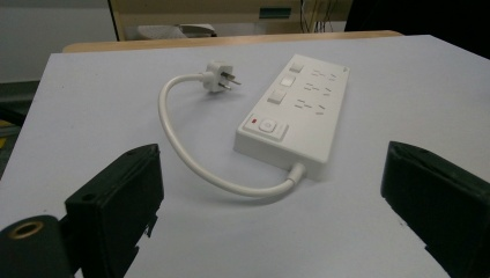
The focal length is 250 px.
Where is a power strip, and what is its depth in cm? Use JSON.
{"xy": [287, 130], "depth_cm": 24.1}
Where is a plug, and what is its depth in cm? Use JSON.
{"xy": [218, 77], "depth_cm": 30.0}
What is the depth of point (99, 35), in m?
1.255
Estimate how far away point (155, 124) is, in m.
0.267
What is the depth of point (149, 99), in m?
0.300
